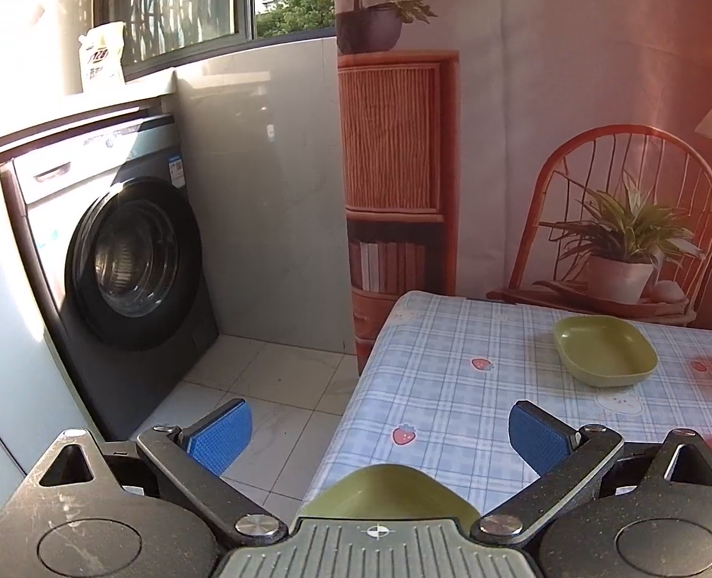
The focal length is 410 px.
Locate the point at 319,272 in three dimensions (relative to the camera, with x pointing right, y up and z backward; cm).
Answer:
(-11.3, 5.2, -126.5)

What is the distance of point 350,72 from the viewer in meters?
0.633

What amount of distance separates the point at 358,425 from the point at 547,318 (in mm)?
361

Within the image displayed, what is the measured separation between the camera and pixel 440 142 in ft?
2.119

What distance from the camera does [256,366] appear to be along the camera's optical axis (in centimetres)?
134.7

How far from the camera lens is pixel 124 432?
1030 mm

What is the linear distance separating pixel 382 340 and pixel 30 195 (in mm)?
826

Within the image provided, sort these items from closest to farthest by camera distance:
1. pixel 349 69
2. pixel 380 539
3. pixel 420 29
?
pixel 380 539 < pixel 420 29 < pixel 349 69

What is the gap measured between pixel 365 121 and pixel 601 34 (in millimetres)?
432

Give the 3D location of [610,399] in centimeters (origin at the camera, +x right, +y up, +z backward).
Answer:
(31.3, -13.4, -42.7)

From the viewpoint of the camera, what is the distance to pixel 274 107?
3.487 ft

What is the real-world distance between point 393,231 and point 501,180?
21.3 centimetres

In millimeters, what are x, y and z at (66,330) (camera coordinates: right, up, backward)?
(-718, -94, -835)

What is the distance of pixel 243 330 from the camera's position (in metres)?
1.483

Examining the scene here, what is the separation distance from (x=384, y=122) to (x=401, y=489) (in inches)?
22.03

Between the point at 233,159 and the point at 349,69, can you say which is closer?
the point at 349,69

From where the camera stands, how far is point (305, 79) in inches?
39.29

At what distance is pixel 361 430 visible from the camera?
1.400ft

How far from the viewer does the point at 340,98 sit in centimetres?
66.7

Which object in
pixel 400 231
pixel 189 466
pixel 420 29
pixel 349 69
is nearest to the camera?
pixel 189 466

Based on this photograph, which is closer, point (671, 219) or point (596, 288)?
point (671, 219)

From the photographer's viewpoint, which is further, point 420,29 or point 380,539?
point 420,29

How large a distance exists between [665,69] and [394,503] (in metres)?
0.737
